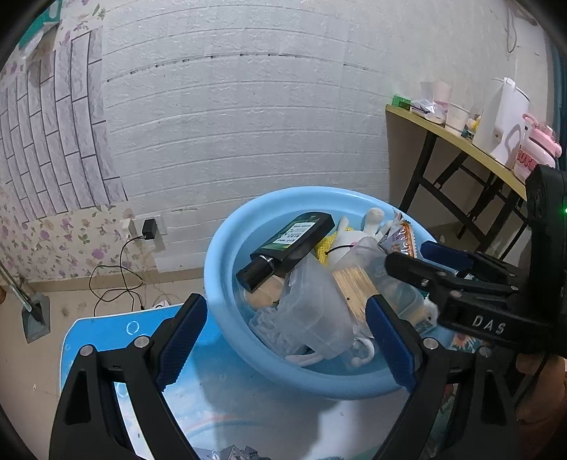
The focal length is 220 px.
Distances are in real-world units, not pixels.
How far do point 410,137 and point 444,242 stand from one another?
2.845 ft

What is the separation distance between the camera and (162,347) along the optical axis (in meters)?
0.065

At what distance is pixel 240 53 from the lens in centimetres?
42.8

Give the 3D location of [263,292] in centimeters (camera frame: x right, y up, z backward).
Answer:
(-2.0, -6.3, -21.6)

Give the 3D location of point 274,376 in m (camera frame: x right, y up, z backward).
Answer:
(-0.006, -0.089, -0.112)

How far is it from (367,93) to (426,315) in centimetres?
68.8

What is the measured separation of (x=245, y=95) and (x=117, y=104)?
369 millimetres

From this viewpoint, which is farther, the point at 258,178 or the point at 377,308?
the point at 258,178

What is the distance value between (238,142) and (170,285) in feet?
2.230

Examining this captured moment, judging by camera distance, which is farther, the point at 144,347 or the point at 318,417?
the point at 318,417

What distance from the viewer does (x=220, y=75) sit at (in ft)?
1.492

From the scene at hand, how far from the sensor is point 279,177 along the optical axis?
0.720 m

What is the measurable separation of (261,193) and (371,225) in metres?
0.522

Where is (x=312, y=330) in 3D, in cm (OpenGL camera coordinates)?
(2.0, -7.0, -14.1)

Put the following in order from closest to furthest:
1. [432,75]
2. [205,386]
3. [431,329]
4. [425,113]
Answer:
[431,329]
[205,386]
[425,113]
[432,75]

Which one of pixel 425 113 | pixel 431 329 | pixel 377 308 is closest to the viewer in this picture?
pixel 377 308

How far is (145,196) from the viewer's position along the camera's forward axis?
2.012 ft

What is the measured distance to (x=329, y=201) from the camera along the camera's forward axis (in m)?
0.292

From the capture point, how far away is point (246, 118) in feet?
1.833

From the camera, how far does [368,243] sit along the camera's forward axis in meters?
0.252

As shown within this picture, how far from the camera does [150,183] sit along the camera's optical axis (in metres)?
0.592

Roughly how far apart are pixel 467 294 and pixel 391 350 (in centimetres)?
5.8

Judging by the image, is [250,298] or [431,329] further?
[250,298]
